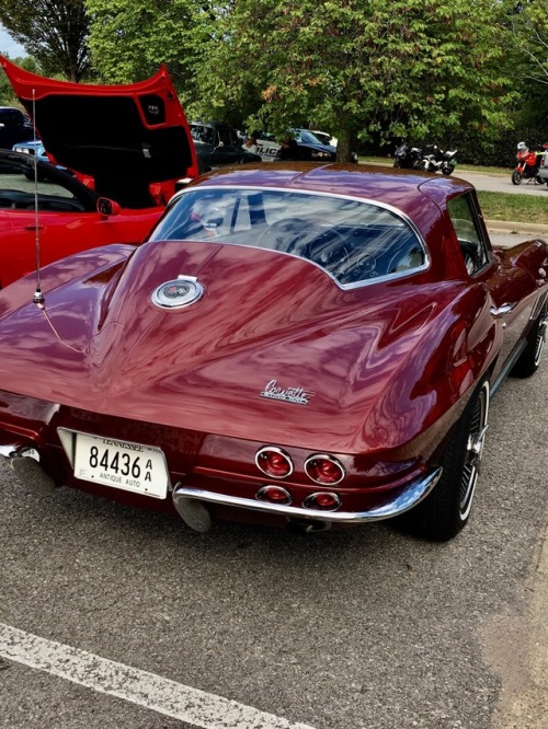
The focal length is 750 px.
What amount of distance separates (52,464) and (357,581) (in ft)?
4.07

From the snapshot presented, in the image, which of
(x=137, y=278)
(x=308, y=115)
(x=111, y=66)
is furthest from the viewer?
(x=111, y=66)

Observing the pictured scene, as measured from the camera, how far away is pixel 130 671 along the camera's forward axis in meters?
2.34

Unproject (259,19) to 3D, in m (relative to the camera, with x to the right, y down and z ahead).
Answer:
(-0.31, -7.25, 15.71)

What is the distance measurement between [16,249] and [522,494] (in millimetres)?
3994

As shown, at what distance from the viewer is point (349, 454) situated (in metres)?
2.36

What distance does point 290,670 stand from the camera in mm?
2373

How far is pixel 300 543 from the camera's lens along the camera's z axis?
124 inches

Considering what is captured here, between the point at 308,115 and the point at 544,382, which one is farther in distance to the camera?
the point at 308,115

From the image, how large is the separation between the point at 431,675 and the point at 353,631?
316mm

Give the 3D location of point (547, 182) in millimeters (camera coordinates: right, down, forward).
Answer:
(8321, -5553, 22797)

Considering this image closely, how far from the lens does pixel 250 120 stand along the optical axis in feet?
53.6

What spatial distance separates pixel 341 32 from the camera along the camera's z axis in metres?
15.4

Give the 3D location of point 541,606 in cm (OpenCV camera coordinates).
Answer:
(99, 89, 276)

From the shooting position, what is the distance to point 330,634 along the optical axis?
8.42ft

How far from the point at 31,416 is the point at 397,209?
1.87 m

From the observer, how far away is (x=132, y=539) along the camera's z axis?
122 inches

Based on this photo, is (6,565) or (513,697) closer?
(513,697)

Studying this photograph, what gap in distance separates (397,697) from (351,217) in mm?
2068

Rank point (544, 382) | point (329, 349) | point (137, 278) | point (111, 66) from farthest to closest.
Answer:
point (111, 66), point (544, 382), point (137, 278), point (329, 349)

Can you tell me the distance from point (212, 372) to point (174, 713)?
1.11 m

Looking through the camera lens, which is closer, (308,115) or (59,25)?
(308,115)

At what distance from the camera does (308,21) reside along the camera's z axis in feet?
49.8
